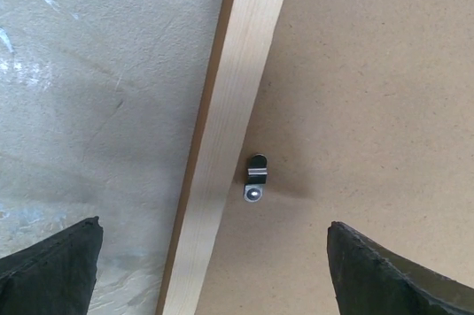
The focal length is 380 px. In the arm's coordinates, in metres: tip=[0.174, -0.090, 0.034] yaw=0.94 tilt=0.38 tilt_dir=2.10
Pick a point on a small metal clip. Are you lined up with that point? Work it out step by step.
Small metal clip: at (256, 162)
Where the gripper would land: (210, 203)
Gap right in the image ~ 0.021 m
Gap up in the image ~ 0.018 m
Image right, in the arm's axes = (cos(yaw), sin(yaw)) = (cos(0.94), sin(0.94)) = (0.590, 0.808)
Image up, in the arm's axes = (-sin(yaw), cos(yaw)) = (-0.808, 0.590)
Move = gap right * image right + gap up * image up = 0.021 * (0.590, 0.808) + 0.018 * (-0.808, 0.590) = (-0.002, 0.028) m
Target = tip + move = (0.174, -0.090) + (-0.002, 0.028) = (0.172, -0.062) m
Distance to move = sqrt((-0.002)**2 + 0.028**2) = 0.028 m
Lined up (within 0.02 m)? 0.028 >= 0.02, so no
